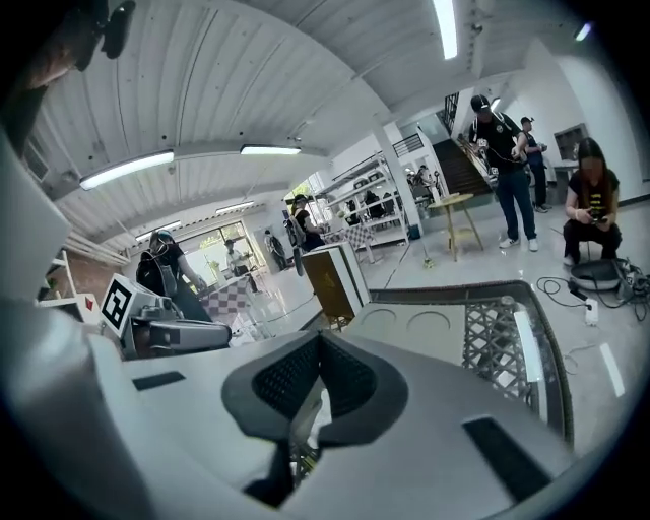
Looking through the camera, the spot at [307, 228] is about 1.99 m away.
Measured from the camera, the spot at [250, 129] is 1.88 m away.
The spot at [254, 174] is farther from the camera than the spot at [358, 235] by 0.89 m.
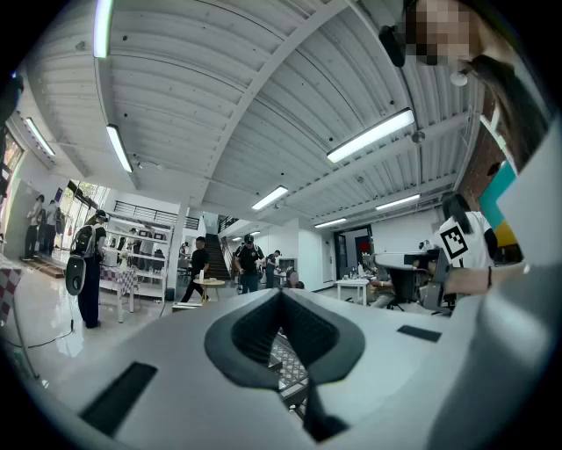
Looking through the camera, the spot at [214, 184] is about 2.90 m away.
Measured from the camera, the spot at [281, 151] is 2.06 m away.
The spot at [350, 190] is farther from the camera than the spot at [293, 147] by 1.13 m.
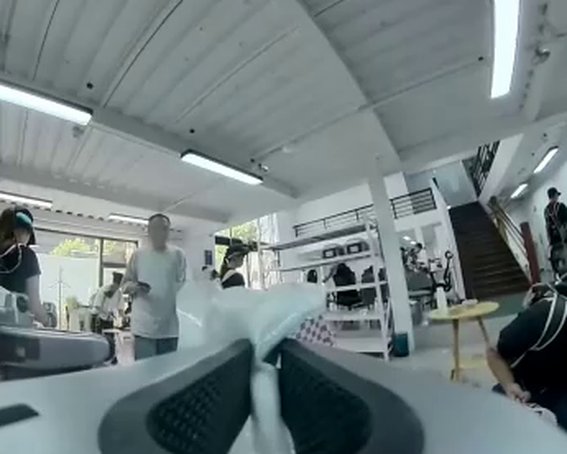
Looking through the camera, the spot at [275, 96] is about 2.24 m away.
Measured from the camera, the spot at [437, 76] is 2.00 m away.
